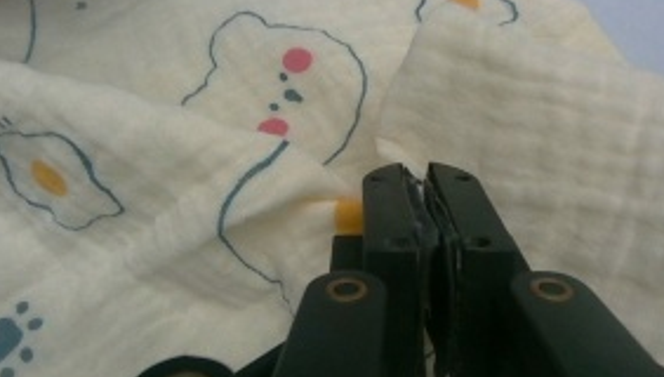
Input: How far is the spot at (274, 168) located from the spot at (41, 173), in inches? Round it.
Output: It comes to 2 inches.
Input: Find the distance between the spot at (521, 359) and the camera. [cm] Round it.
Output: Roughly 7 centimeters from the viewpoint.
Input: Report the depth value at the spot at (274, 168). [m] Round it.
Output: About 0.11 meters.
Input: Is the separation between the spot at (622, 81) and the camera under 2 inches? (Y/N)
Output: N
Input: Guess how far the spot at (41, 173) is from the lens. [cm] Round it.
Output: It's about 11 centimeters away.
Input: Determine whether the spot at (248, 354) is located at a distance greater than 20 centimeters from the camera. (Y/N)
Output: N
